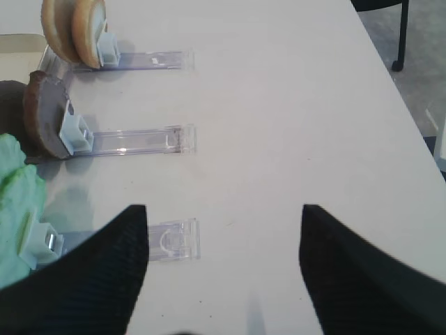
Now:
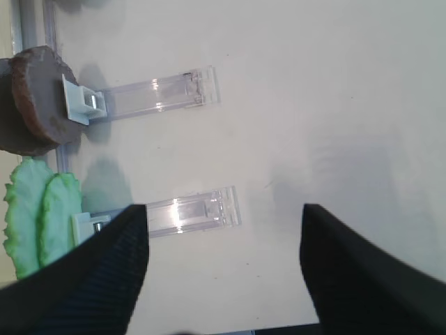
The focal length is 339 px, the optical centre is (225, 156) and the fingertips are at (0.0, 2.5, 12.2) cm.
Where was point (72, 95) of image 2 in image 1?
[69, 121]
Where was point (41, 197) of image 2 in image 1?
[11, 172]
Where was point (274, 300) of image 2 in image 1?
out of view
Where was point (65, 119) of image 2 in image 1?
[55, 134]
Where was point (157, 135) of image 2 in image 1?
[133, 172]
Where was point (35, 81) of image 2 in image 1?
[45, 91]
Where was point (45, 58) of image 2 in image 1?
[58, 86]
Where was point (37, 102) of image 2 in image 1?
[42, 104]
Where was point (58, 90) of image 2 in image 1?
[59, 112]
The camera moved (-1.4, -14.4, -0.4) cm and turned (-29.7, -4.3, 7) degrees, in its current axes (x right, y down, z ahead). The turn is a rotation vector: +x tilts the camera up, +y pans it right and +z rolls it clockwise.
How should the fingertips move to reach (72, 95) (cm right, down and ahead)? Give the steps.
In image 1: (69, 121)
Lens distortion: small
Corrected for the turn = (69, 121) rotated by (29.7, 4.3, -7) degrees = (56, -57)
Disparity in y = -57 − 95 = -152 px
Pixels from centre = -57 − 156 = -213 px
Depth = (focal length × move down − pixels from centre × move ahead) ÷ disparity = (339 × (-14.4) − (-213) × (-0.4)) ÷ (-152) = (-4881.6 − 85.2) ÷ (-152) = -4966.8 ÷ (-152) = 32.7 cm
Right of the camera ≈ -14.5 cm
Down from the camera ≈ -5.9 cm
Offset = (right, down, depth) − fingertips = (-14.5, -5.9, 32.7) − (0.0, 2.5, 12.2) = (-14.5, -8.4, 20.5) cm
Between the fingers? no
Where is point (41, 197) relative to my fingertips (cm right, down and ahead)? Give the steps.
In image 1: (11, 172)
Lens distortion: small
Corrected for the turn = (11, 172) rotated by (29.7, 4.3, -7) degrees = (20, 15)
Disparity in y = 15 − 197 = -182 px
Pixels from centre = 15 − 156 = -141 px
Depth = (focal length × move down − pixels from centre × move ahead) ÷ disparity = (339 × (-14.4) − (-141) × (-0.4)) ÷ (-182) = (-4881.6 − 56.4) ÷ (-182) = -4938 ÷ (-182) = 27.1 cm
Right of the camera ≈ -14.5 cm
Down from the camera ≈ 3.2 cm
Offset = (right, down, depth) − fingertips = (-14.5, 3.2, 27.1) − (0.0, 2.5, 12.2) = (-14.5, 0.7, 14.9) cm
Between the fingers? no
